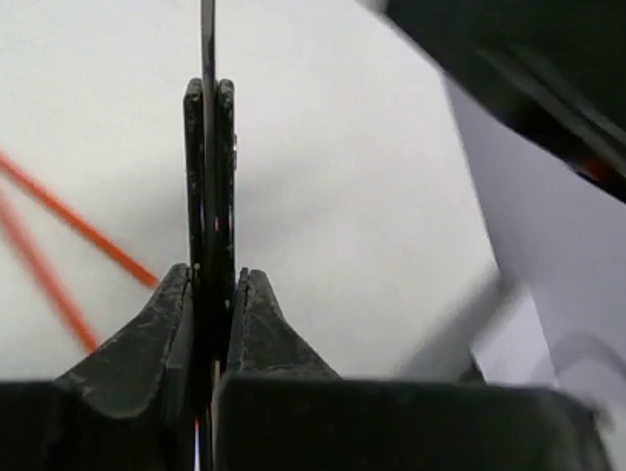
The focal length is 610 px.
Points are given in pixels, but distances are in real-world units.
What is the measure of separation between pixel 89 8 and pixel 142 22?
38mm

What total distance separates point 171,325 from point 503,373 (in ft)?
2.254

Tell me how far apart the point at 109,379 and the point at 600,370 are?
2.729 ft

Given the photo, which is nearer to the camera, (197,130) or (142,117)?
(197,130)

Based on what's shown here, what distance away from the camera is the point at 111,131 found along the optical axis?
14.23 inches

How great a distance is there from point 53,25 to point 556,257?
0.651 m

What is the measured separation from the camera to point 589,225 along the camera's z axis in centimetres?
74.7

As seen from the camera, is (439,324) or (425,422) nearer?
(425,422)

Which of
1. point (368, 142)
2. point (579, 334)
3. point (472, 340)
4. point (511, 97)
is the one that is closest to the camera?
point (511, 97)

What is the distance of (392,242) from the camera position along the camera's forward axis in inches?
23.02

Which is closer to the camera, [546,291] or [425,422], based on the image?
[425,422]

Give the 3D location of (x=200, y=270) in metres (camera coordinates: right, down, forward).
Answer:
(-0.021, 0.006, 0.111)

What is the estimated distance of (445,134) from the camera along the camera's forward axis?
69.3 cm

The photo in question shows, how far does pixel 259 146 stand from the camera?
0.460 m

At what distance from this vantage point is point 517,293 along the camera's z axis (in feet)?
2.672

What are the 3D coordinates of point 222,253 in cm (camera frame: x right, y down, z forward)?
(-1.6, 0.3, 10.8)

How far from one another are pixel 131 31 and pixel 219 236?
32.2 centimetres

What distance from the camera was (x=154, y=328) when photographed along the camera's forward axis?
99 millimetres

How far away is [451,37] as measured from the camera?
0.215 metres

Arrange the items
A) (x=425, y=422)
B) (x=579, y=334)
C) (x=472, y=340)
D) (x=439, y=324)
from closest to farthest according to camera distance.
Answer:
(x=425, y=422) → (x=439, y=324) → (x=472, y=340) → (x=579, y=334)

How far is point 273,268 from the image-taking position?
457mm

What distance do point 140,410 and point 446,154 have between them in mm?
658

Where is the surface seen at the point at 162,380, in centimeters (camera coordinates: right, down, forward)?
(-2.0, 1.9, 7.8)
